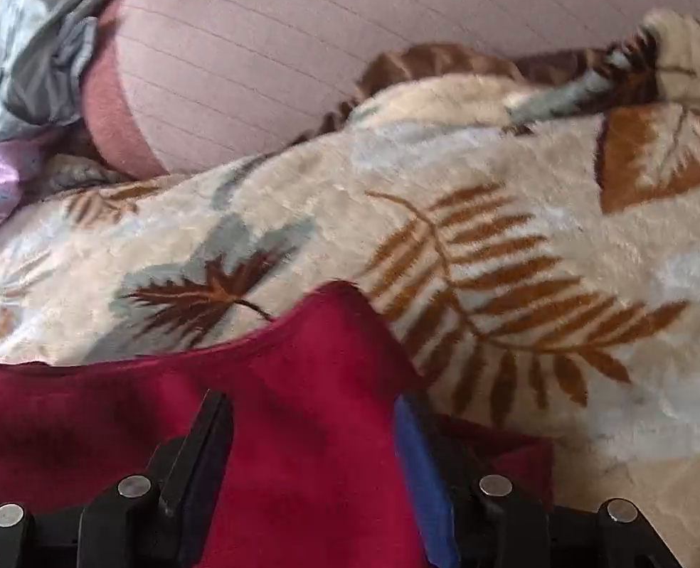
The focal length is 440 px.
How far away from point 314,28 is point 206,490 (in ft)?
1.136

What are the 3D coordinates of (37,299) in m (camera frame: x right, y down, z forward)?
(-0.281, 0.013, 0.325)

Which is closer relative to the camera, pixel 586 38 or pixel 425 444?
pixel 425 444

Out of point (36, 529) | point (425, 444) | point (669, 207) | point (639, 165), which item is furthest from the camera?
point (639, 165)

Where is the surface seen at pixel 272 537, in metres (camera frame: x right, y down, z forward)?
(-0.024, 0.082, 0.124)

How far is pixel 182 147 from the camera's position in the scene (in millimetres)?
394

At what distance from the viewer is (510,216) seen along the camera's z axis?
0.753 ft

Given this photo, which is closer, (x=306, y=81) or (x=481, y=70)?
(x=481, y=70)

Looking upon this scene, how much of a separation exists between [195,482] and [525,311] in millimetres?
158

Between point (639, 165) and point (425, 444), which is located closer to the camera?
point (425, 444)

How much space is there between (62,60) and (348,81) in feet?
1.060

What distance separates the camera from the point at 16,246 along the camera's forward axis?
38.5cm

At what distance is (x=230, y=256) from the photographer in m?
0.277

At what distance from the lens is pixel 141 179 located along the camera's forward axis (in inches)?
16.58

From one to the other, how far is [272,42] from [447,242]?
23.7cm

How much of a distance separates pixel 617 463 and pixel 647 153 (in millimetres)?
204

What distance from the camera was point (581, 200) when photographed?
22.3 cm

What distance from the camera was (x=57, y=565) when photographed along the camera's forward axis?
0.057 m

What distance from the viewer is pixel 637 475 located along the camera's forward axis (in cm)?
12.8

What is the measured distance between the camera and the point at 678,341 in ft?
0.502

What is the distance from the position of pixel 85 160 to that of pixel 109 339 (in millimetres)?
287

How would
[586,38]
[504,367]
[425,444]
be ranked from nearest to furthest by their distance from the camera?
1. [425,444]
2. [504,367]
3. [586,38]

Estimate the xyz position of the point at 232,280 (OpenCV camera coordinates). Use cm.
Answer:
(-7.2, -0.2, 26.2)
